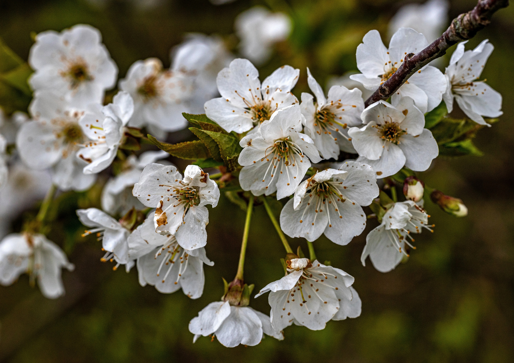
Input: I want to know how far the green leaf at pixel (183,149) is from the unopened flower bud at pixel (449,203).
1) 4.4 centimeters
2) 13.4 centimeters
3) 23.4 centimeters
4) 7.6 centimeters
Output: 4
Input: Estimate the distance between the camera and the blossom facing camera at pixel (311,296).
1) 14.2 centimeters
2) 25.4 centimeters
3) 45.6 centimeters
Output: 1
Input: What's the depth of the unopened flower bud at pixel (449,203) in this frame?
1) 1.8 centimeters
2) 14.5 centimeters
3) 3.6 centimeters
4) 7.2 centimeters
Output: 2
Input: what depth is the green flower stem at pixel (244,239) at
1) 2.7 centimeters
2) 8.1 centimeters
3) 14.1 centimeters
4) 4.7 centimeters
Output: 3
